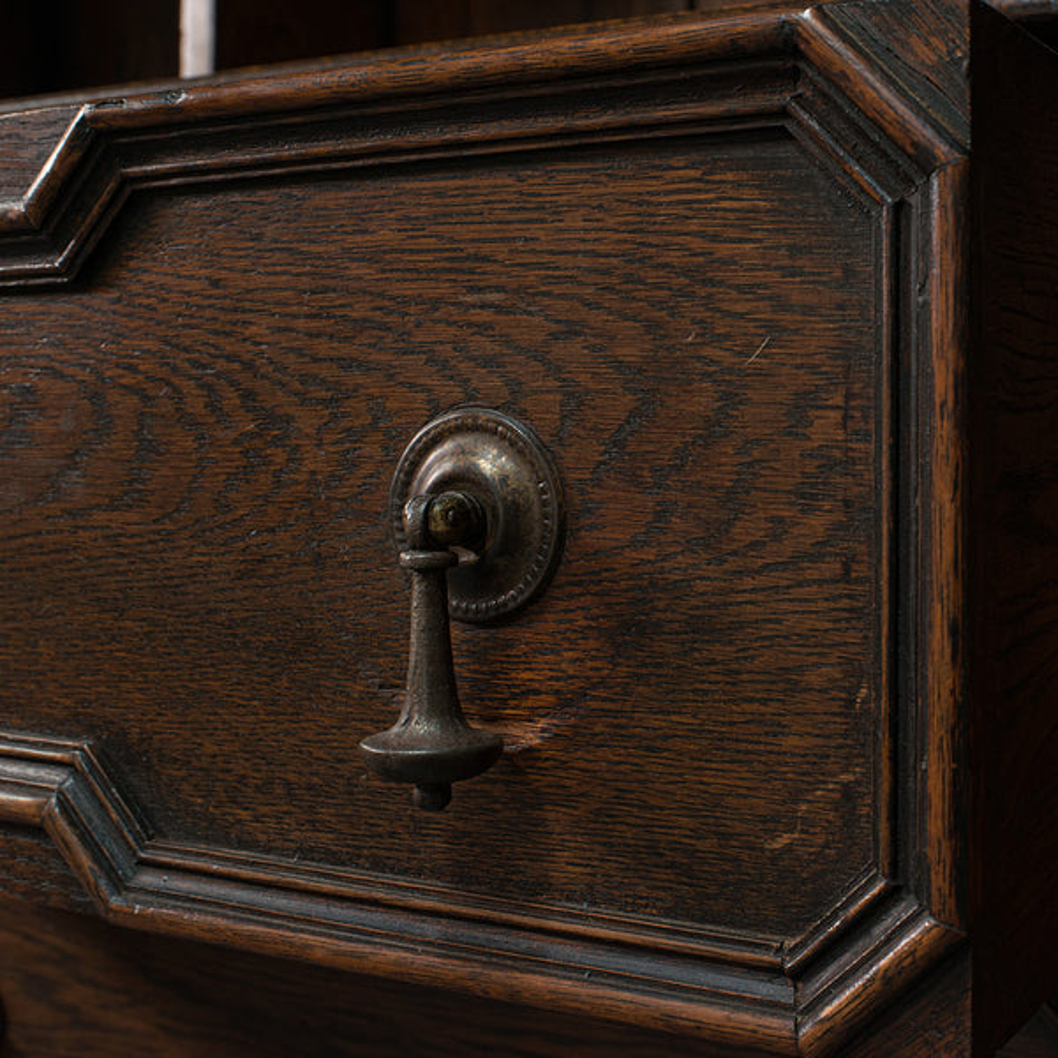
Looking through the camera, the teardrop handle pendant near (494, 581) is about 32 centimeters away.
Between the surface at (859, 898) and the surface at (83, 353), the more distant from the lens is the surface at (83, 353).
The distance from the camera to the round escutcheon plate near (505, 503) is 31 centimeters.
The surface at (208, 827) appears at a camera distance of 35 centimeters.
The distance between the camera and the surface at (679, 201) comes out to 30 centimeters.
